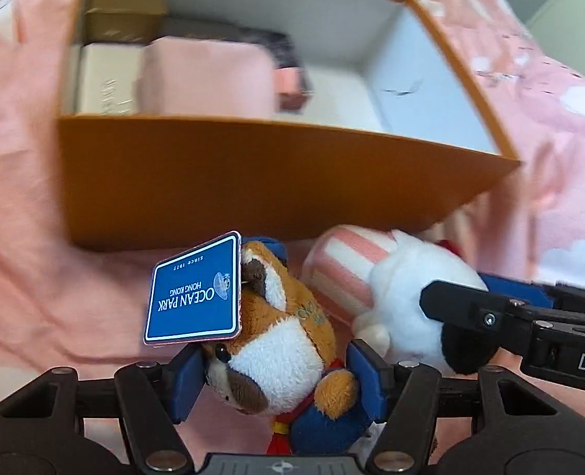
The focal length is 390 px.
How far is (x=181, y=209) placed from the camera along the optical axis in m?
0.192

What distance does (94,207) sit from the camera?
0.166 metres

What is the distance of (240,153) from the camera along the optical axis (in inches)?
6.39

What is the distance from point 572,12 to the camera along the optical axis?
1.644m

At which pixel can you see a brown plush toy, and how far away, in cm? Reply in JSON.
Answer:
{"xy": [280, 350], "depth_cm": 12.7}

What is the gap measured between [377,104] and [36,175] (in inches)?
12.97

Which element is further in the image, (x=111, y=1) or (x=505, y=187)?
(x=505, y=187)

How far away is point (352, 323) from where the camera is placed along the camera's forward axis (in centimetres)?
20.2

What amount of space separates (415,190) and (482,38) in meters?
0.765

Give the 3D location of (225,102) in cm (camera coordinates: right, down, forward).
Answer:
(-4.0, -8.2, 22.3)

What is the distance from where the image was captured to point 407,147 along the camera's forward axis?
0.630 ft

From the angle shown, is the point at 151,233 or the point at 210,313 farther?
the point at 151,233

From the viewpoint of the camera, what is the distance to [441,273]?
0.618 feet

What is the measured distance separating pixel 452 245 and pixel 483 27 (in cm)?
84.1

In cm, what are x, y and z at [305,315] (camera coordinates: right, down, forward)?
(0.5, 2.8, 13.8)

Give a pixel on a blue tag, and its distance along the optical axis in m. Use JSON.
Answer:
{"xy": [193, 296], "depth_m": 0.135}

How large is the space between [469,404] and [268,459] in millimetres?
57

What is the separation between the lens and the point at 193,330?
12.6cm
